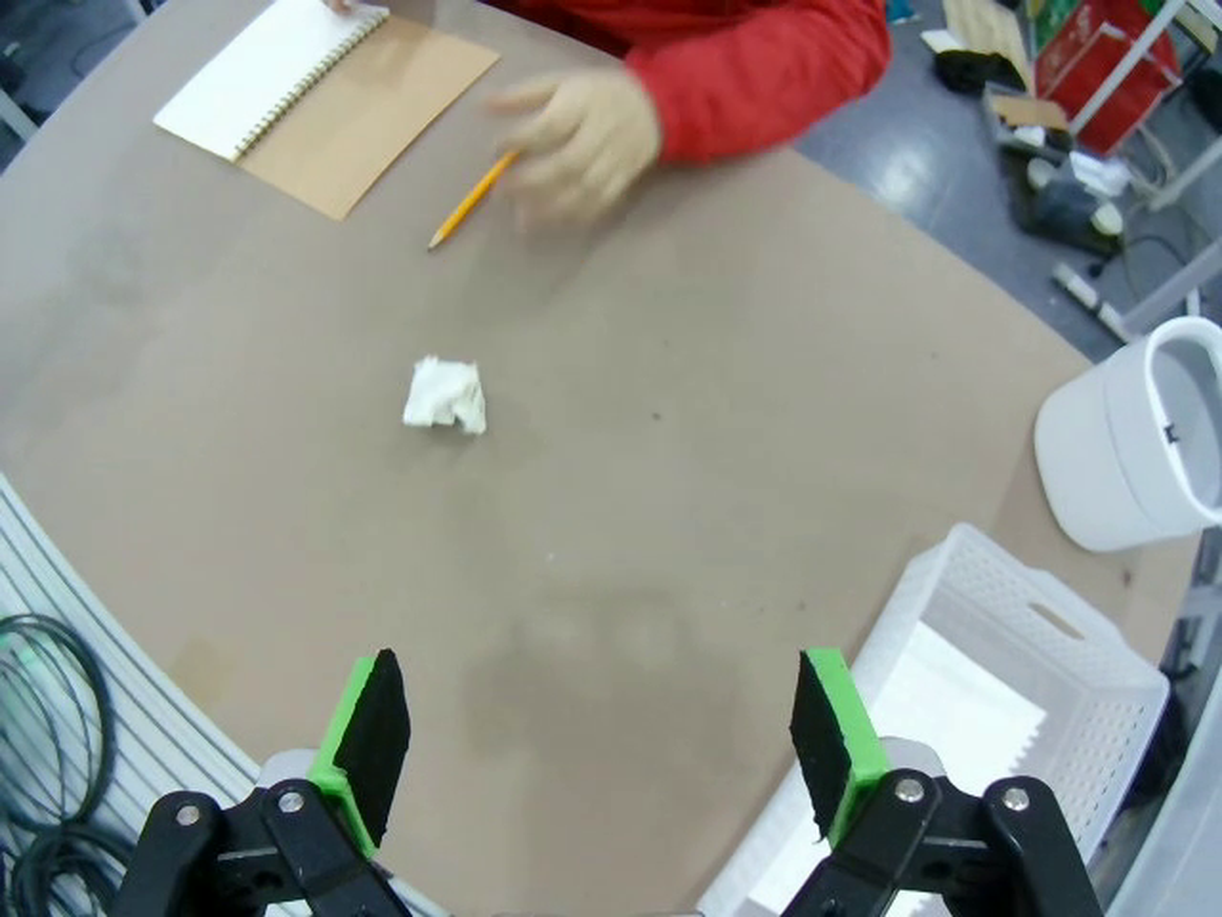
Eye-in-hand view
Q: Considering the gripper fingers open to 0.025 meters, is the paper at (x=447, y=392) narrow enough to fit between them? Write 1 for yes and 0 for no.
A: 0
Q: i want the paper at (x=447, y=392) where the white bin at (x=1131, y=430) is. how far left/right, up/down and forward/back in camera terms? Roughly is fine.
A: right: 0.42 meters, down: 0.02 meters and back: 0.09 meters
